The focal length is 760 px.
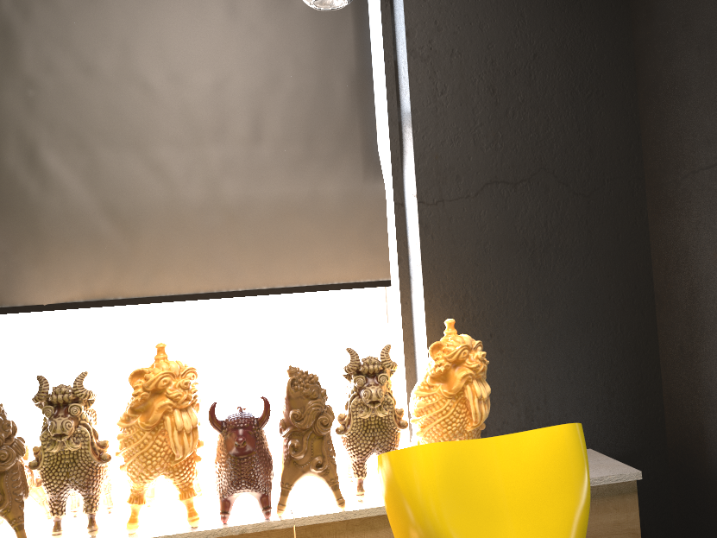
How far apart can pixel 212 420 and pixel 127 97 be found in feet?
4.87

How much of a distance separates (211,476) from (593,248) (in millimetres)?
1955

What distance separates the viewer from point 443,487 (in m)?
2.15

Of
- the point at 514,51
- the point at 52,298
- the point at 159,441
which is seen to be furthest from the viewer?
the point at 514,51

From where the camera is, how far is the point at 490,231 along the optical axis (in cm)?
337

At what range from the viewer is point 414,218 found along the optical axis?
132 inches

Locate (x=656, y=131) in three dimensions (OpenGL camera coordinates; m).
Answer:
(1.34, 0.62, -3.41)

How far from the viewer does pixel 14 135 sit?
3.15 metres

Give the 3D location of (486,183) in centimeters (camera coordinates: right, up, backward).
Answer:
(57, 38, -337)

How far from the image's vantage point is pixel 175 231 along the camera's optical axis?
3300 mm

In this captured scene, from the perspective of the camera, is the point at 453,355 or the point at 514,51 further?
the point at 514,51

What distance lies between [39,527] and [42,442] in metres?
0.43

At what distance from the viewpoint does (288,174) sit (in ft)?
11.2

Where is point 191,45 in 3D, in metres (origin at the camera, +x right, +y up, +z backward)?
(-0.74, 0.99, -3.33)

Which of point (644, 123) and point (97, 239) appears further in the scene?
point (644, 123)

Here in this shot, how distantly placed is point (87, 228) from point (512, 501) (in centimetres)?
204

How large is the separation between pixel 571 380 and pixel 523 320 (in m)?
0.35

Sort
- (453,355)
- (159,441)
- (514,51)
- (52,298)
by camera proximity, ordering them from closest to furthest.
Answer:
(159,441), (453,355), (52,298), (514,51)

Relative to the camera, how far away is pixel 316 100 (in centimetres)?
344

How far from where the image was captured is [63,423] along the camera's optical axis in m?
2.56

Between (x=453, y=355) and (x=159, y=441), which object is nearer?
(x=159, y=441)

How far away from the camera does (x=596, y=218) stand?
11.4 ft

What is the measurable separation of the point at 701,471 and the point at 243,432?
78.4 inches
